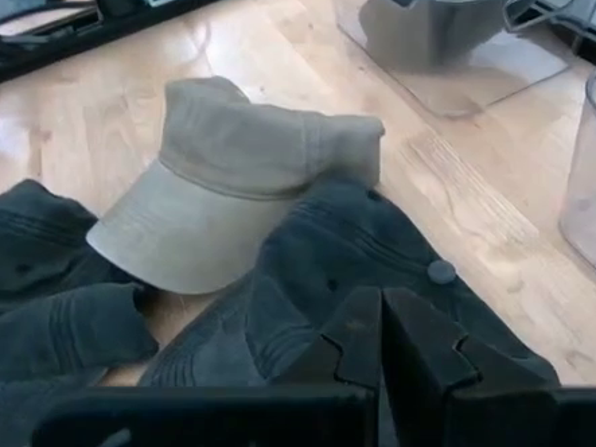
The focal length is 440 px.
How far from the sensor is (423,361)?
6.7 centimetres

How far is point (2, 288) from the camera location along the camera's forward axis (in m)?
0.294

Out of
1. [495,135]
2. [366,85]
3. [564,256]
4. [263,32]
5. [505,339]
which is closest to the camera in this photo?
[505,339]

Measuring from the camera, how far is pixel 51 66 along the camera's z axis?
1.866 feet

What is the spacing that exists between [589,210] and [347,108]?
21.6cm

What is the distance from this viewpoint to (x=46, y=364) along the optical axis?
0.264 metres

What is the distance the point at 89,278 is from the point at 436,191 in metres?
0.254

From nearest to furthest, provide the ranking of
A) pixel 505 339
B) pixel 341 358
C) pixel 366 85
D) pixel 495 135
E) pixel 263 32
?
1. pixel 341 358
2. pixel 505 339
3. pixel 495 135
4. pixel 366 85
5. pixel 263 32

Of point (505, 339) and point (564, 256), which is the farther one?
point (564, 256)

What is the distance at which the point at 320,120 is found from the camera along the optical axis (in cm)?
29.1

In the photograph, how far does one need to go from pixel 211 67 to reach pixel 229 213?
0.251 metres

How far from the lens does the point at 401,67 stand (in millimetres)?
415

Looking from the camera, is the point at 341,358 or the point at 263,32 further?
the point at 263,32

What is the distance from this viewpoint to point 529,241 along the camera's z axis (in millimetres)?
277

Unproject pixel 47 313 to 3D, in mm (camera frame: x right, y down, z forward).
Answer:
(-142, 51, 260)

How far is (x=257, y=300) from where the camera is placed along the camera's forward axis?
24.4 centimetres

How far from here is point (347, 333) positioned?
0.076m

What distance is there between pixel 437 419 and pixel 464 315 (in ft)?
0.656

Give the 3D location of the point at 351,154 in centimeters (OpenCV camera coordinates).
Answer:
(3.7, -4.7, 29.6)

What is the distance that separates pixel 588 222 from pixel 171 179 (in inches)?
11.28

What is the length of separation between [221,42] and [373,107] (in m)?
0.229

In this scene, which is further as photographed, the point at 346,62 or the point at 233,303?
the point at 346,62

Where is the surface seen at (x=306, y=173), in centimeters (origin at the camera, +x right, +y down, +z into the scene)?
(0.6, -3.4, 29.6)
